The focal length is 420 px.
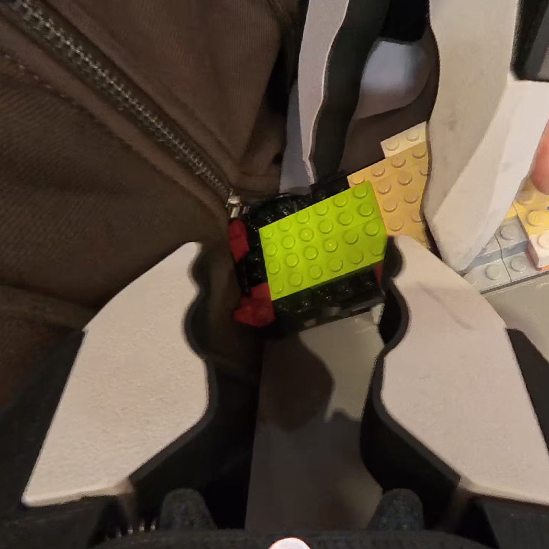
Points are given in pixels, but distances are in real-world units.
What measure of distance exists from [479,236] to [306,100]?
8.6cm

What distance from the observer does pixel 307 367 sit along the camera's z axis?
0.552 feet

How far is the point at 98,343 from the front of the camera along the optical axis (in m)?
0.090

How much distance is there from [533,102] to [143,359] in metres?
0.102

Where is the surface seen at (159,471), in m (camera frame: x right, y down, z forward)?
(-0.017, 0.031, 0.067)

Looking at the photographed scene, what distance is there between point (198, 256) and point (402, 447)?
7.5cm

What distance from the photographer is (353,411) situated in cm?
15.3

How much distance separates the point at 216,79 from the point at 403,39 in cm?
7.4

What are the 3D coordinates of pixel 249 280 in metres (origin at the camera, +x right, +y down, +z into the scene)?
(-0.009, 0.002, 0.167)

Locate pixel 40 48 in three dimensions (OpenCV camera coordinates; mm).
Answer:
(-53, -52, 100)

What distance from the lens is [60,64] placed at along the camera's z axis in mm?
104

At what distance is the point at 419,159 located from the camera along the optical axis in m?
0.150

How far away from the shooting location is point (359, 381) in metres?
0.156

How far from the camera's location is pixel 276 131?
0.214m

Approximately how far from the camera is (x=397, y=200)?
5.88 inches

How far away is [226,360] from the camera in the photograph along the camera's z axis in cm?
16.0
